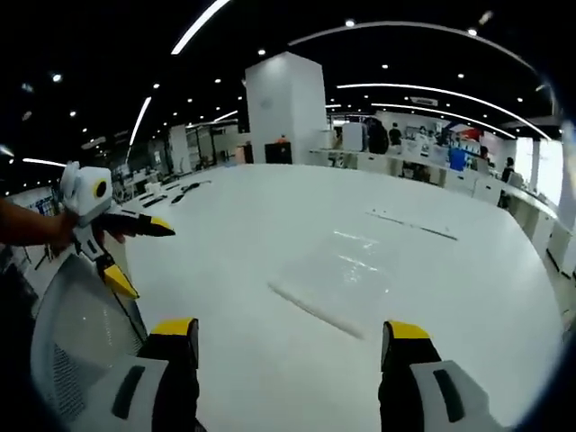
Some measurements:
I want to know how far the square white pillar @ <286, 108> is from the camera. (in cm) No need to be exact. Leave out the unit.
235
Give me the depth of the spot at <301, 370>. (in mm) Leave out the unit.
175
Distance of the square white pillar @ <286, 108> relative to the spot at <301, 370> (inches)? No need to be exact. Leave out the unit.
115
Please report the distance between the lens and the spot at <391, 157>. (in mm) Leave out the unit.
1941
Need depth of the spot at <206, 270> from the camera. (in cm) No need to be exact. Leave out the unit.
35
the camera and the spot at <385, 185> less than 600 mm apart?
No
